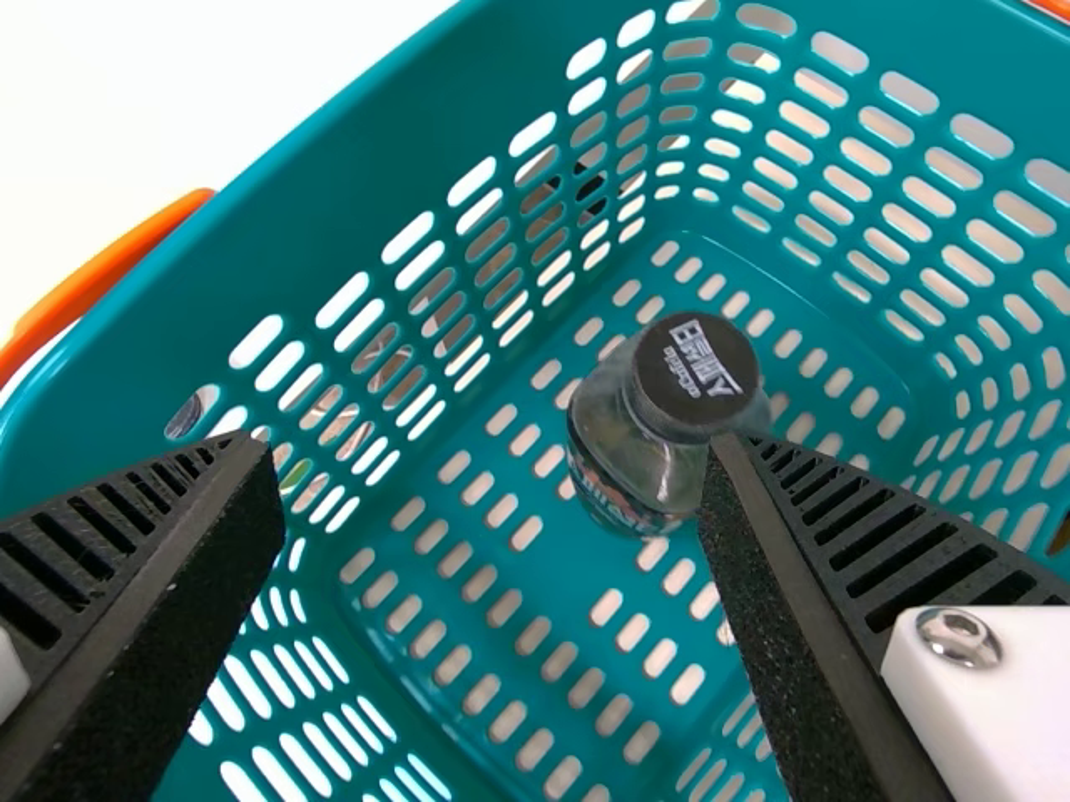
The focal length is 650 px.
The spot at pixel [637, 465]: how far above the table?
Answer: 125 millimetres
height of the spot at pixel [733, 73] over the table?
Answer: 103 millimetres
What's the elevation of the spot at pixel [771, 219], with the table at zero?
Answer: 28 millimetres
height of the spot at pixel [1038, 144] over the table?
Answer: 135 millimetres
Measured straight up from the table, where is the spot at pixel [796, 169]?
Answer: 66 millimetres
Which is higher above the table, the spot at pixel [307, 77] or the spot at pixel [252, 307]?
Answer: the spot at pixel [252, 307]
